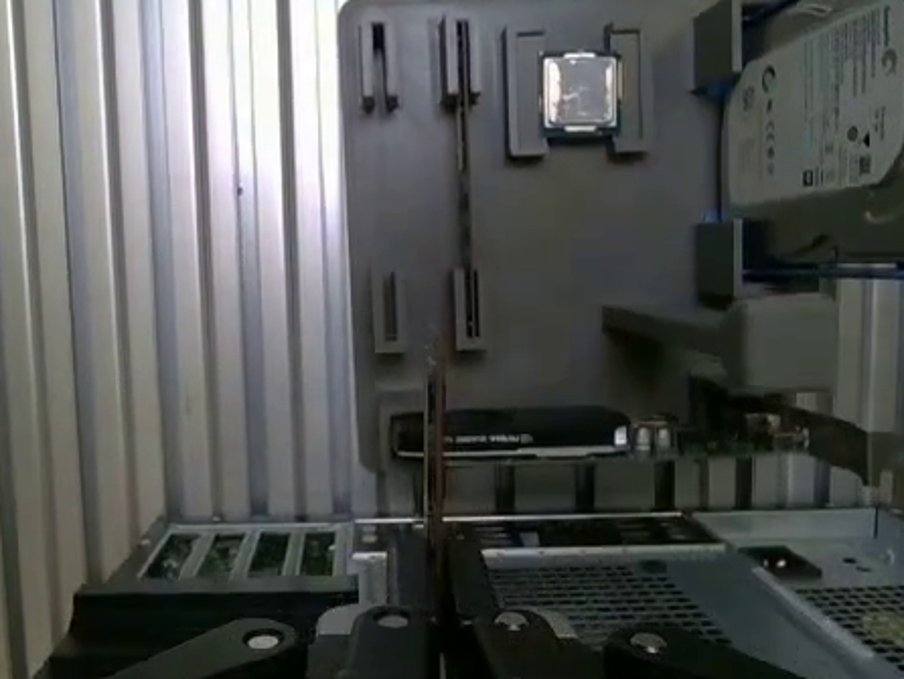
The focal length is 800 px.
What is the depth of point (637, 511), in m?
0.387
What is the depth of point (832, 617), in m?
0.298
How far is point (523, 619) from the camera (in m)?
0.115
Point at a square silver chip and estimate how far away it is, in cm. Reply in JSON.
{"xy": [580, 82], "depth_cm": 34.7}
